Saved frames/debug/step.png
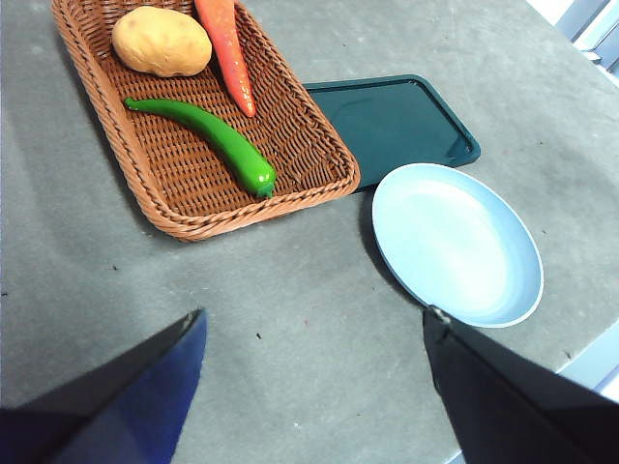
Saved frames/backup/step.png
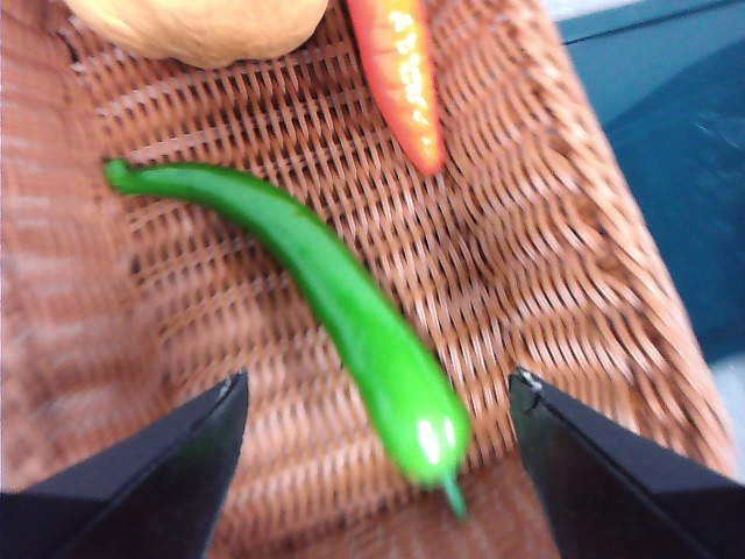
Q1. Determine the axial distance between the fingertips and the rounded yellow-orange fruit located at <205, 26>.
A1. about 8.7 cm

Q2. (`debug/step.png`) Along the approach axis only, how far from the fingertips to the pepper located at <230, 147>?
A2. about 27.9 cm

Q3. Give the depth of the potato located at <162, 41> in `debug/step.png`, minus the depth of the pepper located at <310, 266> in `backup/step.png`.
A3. 22.5 cm

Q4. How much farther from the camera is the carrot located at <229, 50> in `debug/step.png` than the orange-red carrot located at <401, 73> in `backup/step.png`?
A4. 24.8 cm

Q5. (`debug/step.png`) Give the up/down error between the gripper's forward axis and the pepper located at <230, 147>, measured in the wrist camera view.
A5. up 0.6 cm

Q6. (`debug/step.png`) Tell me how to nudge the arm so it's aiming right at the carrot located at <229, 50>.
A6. left 8.8 cm, up 8.8 cm

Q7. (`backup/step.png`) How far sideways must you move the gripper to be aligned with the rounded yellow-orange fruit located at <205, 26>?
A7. left 6.0 cm

